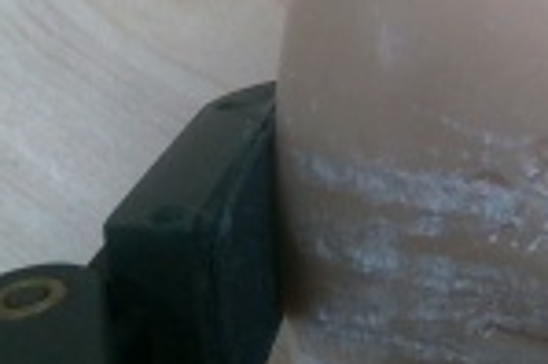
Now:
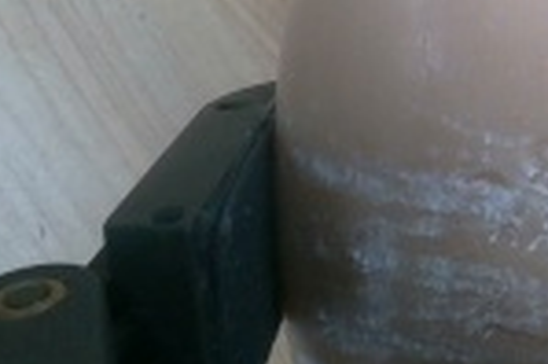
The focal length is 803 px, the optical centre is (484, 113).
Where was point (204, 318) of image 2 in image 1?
on the gripper
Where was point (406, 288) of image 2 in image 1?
moved
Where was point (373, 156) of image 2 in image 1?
moved
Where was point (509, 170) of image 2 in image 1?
moved
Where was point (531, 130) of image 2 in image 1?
moved
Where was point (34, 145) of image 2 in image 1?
out of view
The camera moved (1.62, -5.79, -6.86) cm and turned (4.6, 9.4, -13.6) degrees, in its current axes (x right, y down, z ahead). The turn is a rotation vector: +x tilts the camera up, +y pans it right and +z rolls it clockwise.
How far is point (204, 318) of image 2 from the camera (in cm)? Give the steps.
In image 1: it moves with the camera, so can't triangulate
Depth ≈ 6.9 cm
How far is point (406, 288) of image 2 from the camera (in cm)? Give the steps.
In image 1: it moved, so can't triangulate
Depth ≈ 7.9 cm
